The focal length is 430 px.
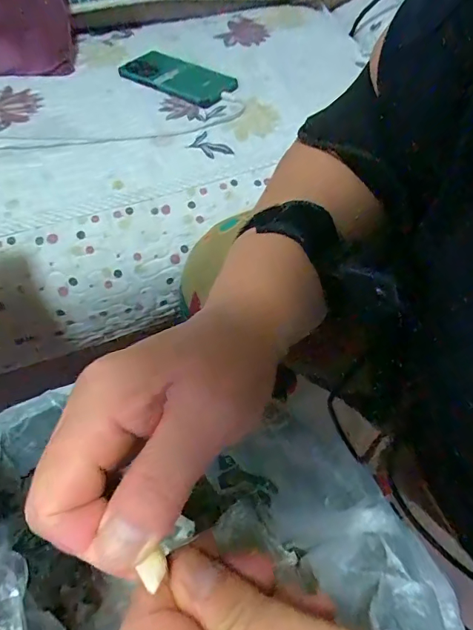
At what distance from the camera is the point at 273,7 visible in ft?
2.314

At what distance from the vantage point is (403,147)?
0.868 ft

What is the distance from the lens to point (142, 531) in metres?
0.135

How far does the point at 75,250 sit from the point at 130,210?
7.0cm

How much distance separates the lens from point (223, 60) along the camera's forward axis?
621 mm

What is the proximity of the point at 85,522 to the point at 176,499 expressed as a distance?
31mm

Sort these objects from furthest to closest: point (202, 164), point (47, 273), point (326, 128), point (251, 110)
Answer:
1. point (251, 110)
2. point (202, 164)
3. point (47, 273)
4. point (326, 128)

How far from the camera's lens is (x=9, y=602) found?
0.528 feet

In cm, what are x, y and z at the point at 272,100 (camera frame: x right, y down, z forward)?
(4.7, -28.0, 56.5)

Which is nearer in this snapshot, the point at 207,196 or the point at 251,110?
the point at 207,196

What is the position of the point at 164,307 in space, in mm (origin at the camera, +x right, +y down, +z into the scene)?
(-84, -9, 502)

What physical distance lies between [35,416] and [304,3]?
803 millimetres

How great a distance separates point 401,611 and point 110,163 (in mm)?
471

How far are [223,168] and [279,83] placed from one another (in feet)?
0.684

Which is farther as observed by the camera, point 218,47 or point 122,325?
point 218,47

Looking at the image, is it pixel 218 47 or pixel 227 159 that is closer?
pixel 227 159

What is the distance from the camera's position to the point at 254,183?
19.05 inches

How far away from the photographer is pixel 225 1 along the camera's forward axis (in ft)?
2.277

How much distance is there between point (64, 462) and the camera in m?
0.138

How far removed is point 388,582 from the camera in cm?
18.5

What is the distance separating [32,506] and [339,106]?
29.8 centimetres

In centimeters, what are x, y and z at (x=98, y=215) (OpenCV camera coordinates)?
(-14.3, -10.4, 44.9)

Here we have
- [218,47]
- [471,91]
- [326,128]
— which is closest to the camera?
[471,91]
